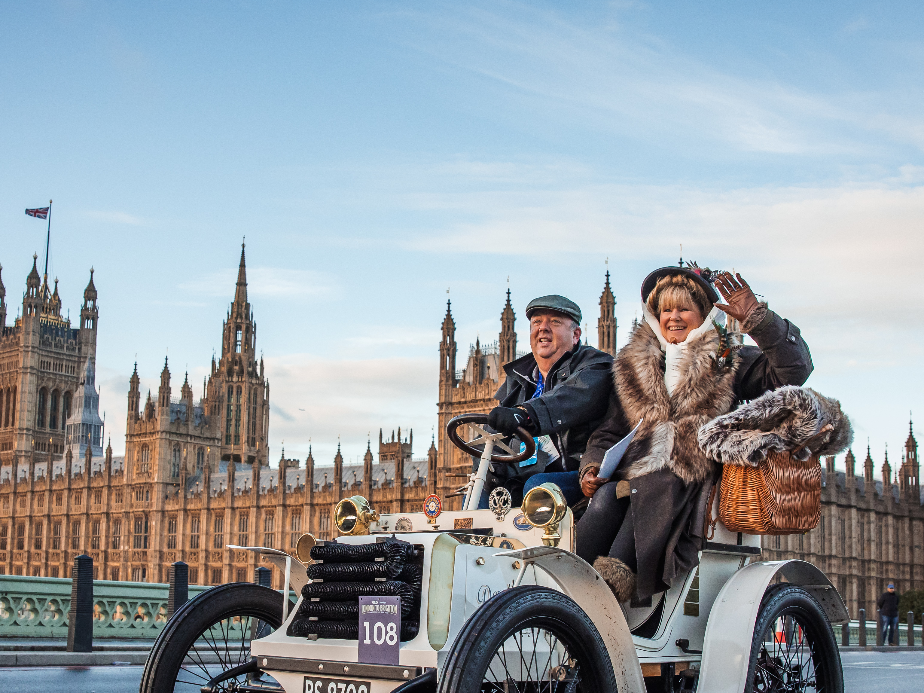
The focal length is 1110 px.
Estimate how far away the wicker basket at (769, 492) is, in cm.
383.8
